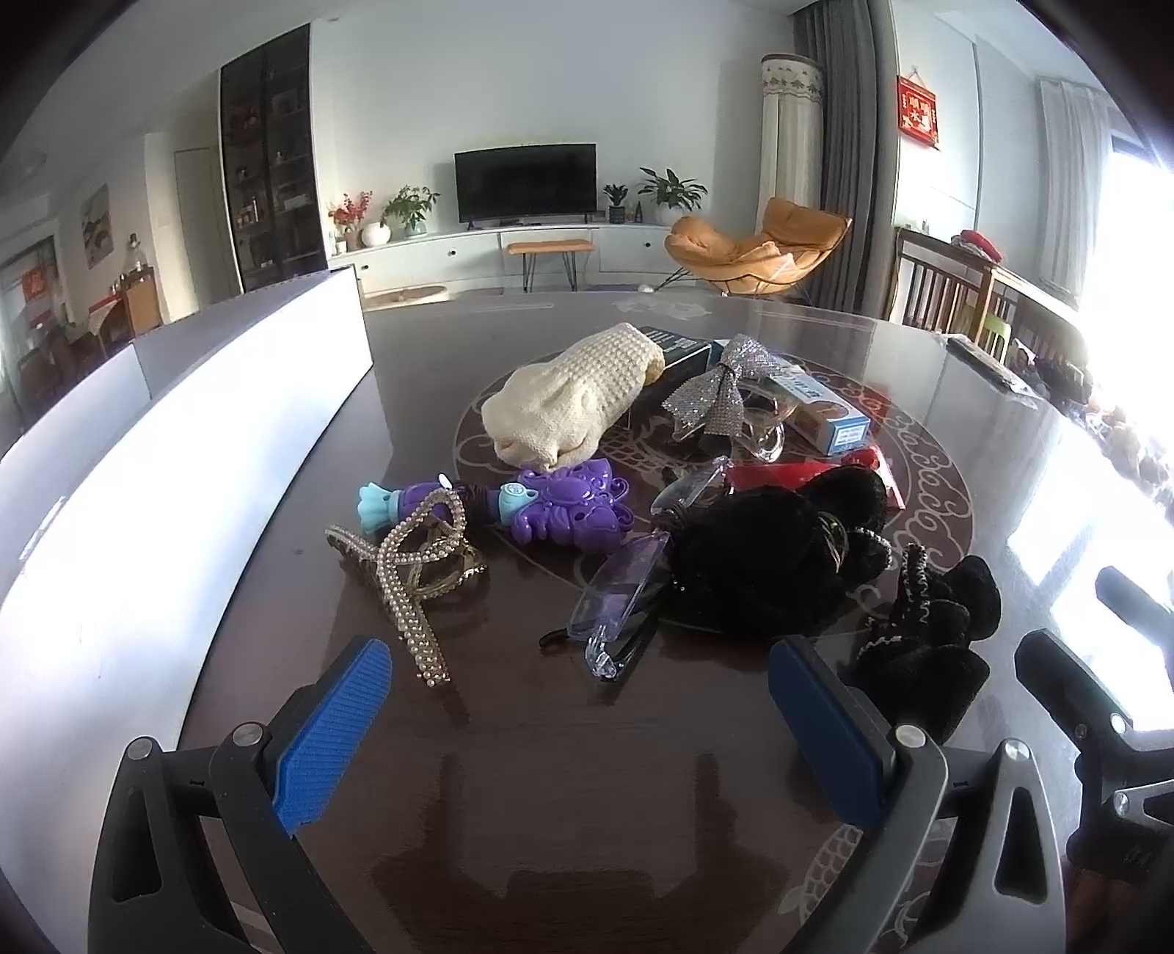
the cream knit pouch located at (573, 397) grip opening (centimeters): 5.3
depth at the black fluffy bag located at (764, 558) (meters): 0.146
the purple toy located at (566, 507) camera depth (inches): 7.5
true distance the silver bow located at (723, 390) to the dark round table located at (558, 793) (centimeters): 19.9
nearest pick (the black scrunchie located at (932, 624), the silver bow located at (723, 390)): black scrunchie
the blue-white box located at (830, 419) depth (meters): 0.239
